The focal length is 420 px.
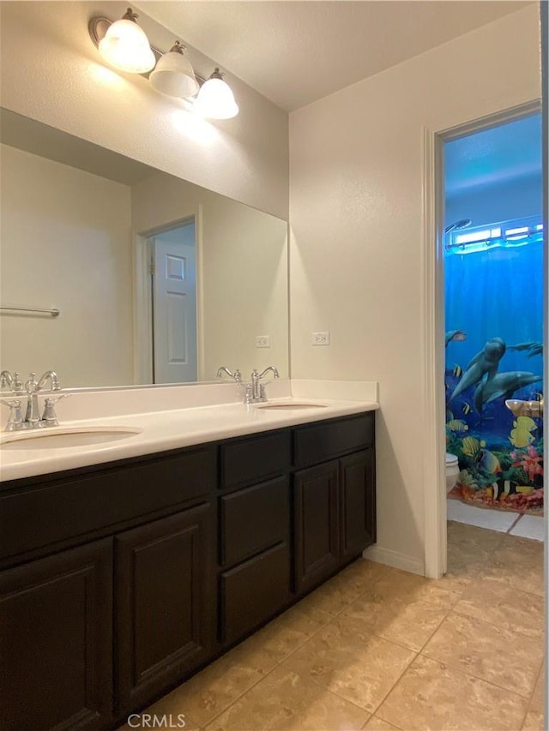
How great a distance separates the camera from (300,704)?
1233 millimetres

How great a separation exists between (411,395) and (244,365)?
861mm

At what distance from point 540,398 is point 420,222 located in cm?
189

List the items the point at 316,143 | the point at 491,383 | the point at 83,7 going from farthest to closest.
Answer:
the point at 491,383
the point at 316,143
the point at 83,7

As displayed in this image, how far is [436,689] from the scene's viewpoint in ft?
4.20

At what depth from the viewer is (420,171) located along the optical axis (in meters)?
1.96

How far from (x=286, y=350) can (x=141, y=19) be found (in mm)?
1627

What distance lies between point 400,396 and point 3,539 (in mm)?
1671

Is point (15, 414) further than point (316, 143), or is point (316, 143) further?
point (316, 143)

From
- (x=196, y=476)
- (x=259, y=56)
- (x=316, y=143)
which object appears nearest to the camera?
(x=196, y=476)

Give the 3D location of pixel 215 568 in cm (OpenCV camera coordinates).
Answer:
(-18, 63, 132)

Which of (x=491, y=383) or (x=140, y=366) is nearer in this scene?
(x=140, y=366)

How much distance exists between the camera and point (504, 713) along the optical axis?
47.0 inches

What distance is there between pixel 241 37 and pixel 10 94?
101 centimetres

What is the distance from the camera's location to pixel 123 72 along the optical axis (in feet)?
5.38

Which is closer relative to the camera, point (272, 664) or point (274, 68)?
point (272, 664)

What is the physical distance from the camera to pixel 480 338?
3.22 metres

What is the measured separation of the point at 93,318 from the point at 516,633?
198 cm

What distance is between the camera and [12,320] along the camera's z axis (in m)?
1.42

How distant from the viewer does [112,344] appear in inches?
66.9

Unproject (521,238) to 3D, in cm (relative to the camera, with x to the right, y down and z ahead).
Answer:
(178, -91, 304)

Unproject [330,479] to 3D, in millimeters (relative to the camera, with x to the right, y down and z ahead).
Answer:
(240, 488, 1809)

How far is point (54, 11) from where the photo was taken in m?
1.44
